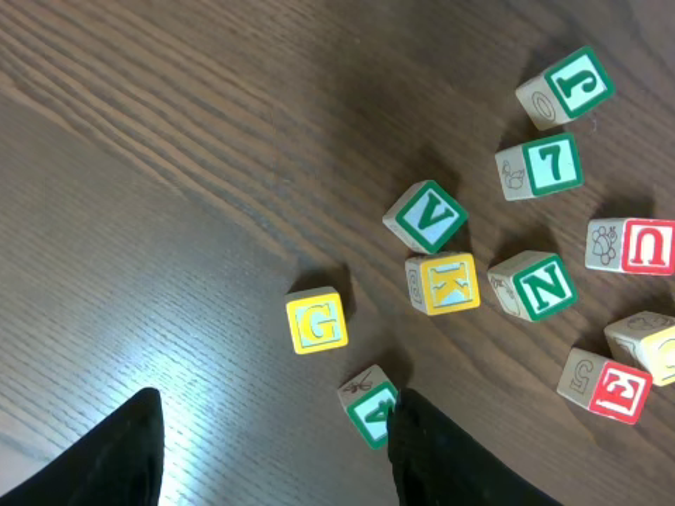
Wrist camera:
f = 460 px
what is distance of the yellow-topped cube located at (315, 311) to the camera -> Its depth is about 25.1 centimetres.
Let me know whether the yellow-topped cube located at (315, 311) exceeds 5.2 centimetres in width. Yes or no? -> no
